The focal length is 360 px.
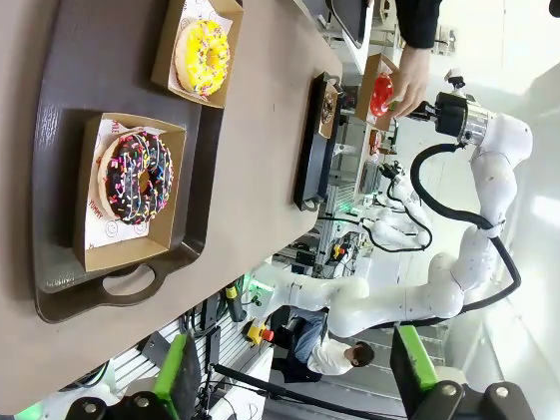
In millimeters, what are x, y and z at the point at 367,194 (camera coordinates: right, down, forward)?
(692, -128, 2793)

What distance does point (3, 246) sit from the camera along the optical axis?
0.238 meters

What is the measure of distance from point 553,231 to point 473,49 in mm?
2727

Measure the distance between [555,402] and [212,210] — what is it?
8.371ft

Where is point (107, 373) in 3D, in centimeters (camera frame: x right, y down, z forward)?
(-31.8, 29.6, 56.1)

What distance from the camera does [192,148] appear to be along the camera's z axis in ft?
1.557

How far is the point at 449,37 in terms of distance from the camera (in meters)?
3.949

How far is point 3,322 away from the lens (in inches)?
9.50

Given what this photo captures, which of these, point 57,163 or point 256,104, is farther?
point 256,104

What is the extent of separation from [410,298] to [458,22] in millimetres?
4448

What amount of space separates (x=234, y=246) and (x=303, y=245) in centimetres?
203.2

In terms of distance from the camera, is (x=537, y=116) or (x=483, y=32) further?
(x=483, y=32)

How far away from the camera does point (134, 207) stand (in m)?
0.328

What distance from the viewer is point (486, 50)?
380.1cm

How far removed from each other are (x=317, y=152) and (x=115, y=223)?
77.6 cm

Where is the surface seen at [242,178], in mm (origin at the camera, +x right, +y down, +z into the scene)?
(-68, -57, 644)

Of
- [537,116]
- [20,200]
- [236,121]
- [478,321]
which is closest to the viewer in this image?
[20,200]

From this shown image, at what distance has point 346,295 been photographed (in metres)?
1.093

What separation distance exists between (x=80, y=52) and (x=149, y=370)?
66.0 centimetres

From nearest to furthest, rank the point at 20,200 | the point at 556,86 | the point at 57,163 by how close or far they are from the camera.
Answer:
the point at 20,200 → the point at 57,163 → the point at 556,86

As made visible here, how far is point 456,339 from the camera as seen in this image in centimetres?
393.1

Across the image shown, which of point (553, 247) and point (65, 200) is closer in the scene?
point (65, 200)

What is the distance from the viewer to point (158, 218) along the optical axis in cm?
40.8
